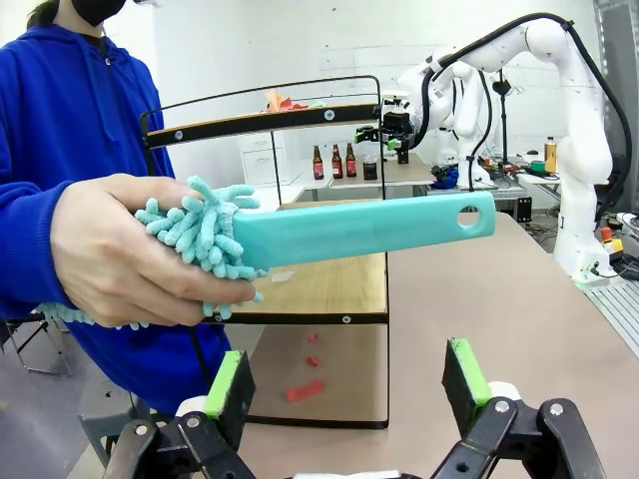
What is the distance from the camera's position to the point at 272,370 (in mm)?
494

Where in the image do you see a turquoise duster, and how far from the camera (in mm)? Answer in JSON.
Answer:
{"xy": [359, 228], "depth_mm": 184}

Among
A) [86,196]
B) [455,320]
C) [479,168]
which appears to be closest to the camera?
[86,196]

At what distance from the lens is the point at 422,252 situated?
817mm

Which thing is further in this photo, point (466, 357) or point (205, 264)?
point (205, 264)

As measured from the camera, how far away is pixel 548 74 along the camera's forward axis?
2.665 meters

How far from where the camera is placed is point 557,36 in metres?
0.587

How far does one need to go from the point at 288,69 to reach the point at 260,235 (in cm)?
318.4

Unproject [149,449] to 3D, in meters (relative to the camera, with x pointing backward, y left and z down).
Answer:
(-0.089, 0.053, 0.062)

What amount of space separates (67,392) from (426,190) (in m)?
2.366

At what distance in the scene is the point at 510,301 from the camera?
1.908ft

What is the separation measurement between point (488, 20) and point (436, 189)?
6.518ft

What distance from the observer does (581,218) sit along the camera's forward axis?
0.802 m

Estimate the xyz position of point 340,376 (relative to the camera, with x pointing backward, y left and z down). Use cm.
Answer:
(-47.0, -2.4, 17.7)

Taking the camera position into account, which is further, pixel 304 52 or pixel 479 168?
pixel 304 52

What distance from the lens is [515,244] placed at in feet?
2.645

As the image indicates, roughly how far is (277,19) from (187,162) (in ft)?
5.766

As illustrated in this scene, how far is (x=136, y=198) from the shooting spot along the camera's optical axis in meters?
0.181
